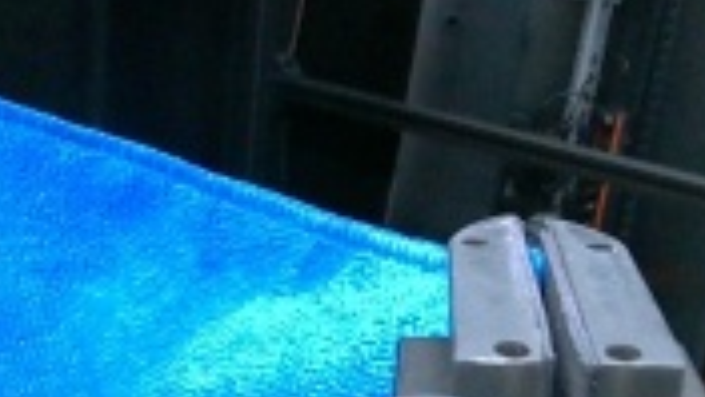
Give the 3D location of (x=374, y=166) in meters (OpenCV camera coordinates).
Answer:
(0.046, -0.058, 1.663)

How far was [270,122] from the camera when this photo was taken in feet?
5.426

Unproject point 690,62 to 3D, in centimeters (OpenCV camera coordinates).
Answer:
(72.5, -29.3, 181.5)

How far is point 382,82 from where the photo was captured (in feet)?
5.240

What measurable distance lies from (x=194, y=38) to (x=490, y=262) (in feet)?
5.050

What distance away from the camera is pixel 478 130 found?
132.4cm

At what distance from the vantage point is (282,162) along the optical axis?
1.703m

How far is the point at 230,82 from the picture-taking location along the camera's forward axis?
65.36 inches

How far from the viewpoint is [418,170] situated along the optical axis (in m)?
1.743

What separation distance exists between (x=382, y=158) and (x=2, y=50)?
65.2 cm

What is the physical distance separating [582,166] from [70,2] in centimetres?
82.8

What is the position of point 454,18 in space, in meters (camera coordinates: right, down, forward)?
(0.197, -0.339, 1.663)

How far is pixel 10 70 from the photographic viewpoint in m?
1.397

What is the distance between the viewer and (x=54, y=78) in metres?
1.445

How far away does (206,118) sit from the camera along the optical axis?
165.2 centimetres
